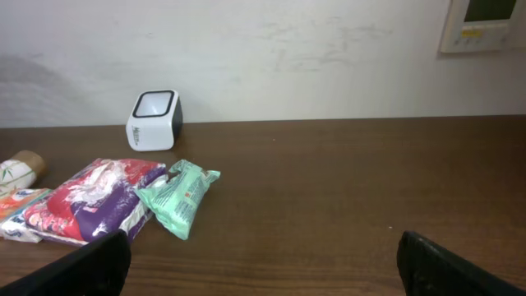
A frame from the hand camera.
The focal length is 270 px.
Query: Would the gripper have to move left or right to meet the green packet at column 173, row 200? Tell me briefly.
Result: Left for the green packet at column 173, row 200.
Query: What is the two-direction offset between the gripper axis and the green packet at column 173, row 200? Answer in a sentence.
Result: Move the gripper 110 mm to the left and 126 mm down.
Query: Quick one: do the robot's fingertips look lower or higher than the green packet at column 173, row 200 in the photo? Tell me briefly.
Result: The robot's fingertips are lower in the photo.
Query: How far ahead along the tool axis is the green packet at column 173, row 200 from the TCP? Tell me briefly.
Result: Around 201 mm to go.
